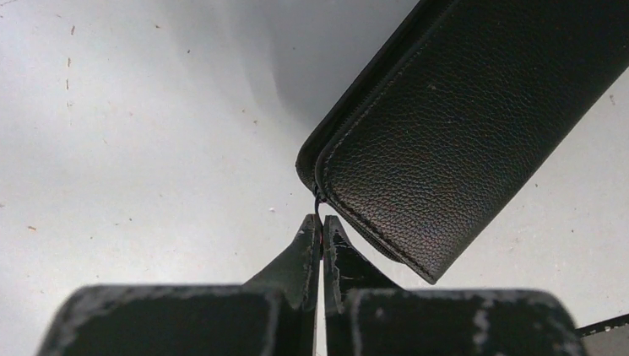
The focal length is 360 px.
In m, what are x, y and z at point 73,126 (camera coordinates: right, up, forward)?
(-0.126, 0.027, 0.193)

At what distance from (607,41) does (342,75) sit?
12.5 cm

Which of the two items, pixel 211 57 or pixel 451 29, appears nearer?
pixel 451 29

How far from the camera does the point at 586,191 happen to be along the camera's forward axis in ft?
0.787

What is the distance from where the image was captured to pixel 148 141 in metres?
0.200

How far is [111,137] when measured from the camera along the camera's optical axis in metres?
0.197

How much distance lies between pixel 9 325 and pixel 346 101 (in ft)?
0.811

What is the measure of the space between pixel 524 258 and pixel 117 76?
281 mm

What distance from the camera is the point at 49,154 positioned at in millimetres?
197

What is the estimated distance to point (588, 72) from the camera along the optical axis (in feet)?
0.532

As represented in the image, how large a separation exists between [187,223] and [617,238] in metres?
0.301

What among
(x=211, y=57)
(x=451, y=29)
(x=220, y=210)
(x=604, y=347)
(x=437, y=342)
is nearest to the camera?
(x=437, y=342)

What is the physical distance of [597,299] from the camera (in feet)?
0.901

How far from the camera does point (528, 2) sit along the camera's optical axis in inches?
5.89

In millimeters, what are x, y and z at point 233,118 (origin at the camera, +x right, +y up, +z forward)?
(-44, 32, 200)

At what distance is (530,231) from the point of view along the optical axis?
0.246 meters

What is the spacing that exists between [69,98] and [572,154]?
297 millimetres

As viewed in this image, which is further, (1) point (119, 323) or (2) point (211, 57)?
(2) point (211, 57)

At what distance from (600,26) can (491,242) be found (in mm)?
143

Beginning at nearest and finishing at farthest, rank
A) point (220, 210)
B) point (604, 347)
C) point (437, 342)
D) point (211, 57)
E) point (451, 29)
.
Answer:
point (437, 342) < point (451, 29) < point (211, 57) < point (220, 210) < point (604, 347)

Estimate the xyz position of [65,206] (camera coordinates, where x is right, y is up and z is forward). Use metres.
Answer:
(-0.139, -0.016, 0.207)

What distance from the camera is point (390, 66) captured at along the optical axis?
153mm
